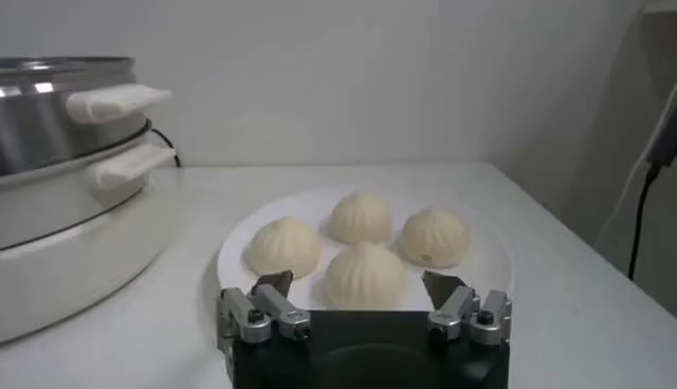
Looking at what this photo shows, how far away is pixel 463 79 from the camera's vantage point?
630 mm

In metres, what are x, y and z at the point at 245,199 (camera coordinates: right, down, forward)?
(-0.158, 0.005, 0.568)

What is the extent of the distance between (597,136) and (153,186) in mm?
781

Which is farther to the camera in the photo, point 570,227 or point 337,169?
point 570,227

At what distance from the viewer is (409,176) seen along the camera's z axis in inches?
26.13

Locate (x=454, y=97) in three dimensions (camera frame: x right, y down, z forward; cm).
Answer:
(20.8, -18.3, 64.4)

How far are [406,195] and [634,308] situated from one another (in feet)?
1.07

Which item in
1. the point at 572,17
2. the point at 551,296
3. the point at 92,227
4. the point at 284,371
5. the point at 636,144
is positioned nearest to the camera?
the point at 284,371

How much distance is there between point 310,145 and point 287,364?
578 mm

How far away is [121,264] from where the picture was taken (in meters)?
0.35

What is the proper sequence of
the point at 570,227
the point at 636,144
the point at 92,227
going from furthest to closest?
the point at 570,227 > the point at 636,144 > the point at 92,227

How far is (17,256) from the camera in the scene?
0.27 meters

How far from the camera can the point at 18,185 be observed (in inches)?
10.37

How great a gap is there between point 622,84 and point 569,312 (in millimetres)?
528

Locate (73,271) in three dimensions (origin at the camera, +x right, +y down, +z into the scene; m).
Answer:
(-0.240, 0.067, 0.306)

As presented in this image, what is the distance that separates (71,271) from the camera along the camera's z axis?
30.5cm

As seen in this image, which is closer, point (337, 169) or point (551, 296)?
point (551, 296)

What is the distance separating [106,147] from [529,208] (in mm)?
556

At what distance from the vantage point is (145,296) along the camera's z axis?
1.163 feet

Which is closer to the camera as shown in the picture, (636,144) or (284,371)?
(284,371)

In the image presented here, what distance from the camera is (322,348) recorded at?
138mm

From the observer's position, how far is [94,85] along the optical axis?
0.30 metres

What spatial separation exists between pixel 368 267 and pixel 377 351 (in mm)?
169
